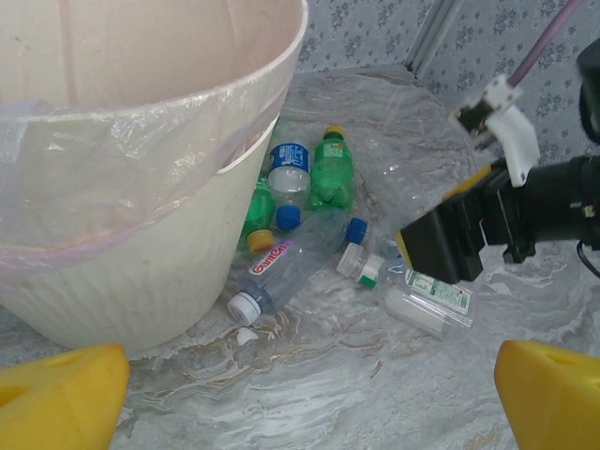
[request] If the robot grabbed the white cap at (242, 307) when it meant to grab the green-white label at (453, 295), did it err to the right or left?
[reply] left
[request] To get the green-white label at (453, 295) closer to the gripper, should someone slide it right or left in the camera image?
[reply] left
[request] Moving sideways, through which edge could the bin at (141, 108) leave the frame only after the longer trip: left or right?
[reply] right
